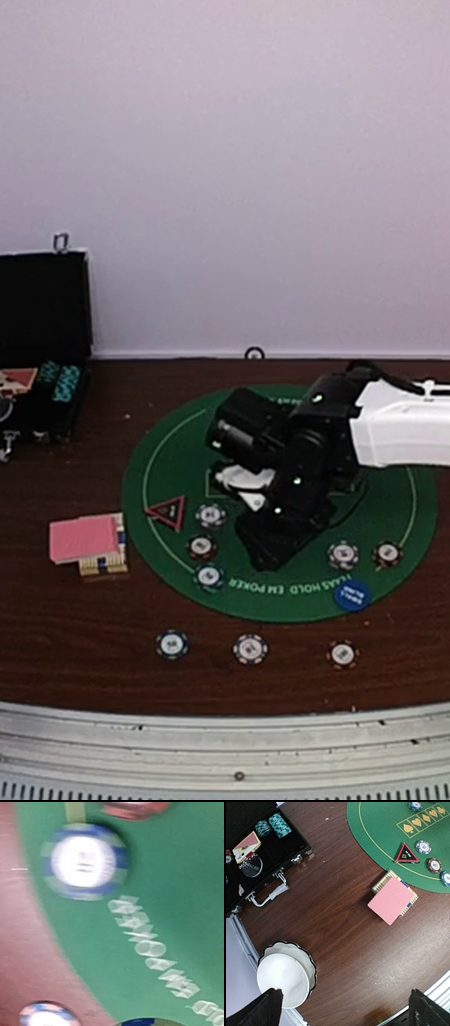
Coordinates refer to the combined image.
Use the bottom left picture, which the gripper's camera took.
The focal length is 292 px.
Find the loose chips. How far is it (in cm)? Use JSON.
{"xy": [84, 861], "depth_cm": 14.4}
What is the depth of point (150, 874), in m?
0.155
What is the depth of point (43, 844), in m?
0.153
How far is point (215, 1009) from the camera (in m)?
0.173
